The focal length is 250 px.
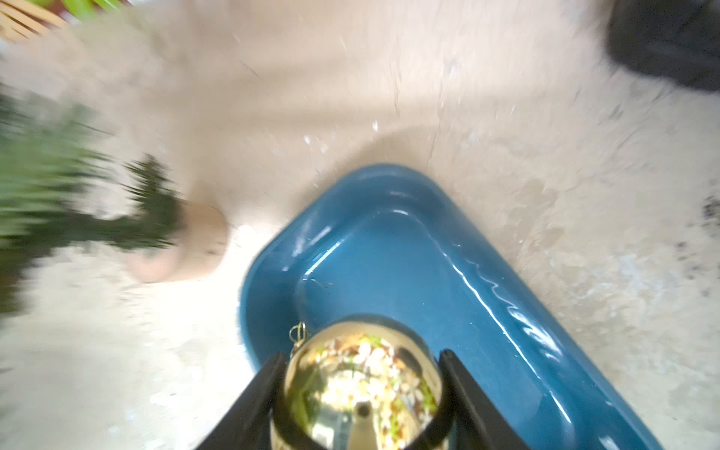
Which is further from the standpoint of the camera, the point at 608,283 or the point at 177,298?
the point at 177,298

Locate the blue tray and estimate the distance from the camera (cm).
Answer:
(449, 265), 20.7 cm

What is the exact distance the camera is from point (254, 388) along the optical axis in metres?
0.07

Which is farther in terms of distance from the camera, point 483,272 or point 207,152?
point 207,152

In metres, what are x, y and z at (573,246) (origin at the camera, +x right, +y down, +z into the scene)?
(0.164, 0.016, 0.192)

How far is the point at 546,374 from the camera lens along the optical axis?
0.18m

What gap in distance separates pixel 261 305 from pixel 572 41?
326mm

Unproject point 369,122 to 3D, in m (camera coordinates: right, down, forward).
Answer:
(0.011, -0.093, 0.247)

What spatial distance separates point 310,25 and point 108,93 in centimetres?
29.7

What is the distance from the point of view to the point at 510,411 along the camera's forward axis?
0.18 meters

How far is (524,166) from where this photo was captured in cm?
20.9

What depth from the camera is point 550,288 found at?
192mm

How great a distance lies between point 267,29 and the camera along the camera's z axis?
11.62 inches

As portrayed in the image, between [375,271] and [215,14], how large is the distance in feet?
1.18

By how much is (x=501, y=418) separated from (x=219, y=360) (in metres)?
0.27

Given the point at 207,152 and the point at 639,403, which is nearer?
the point at 639,403

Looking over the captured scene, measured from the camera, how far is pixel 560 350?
0.14 m

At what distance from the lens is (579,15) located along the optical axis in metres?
0.22

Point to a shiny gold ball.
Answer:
(362, 389)
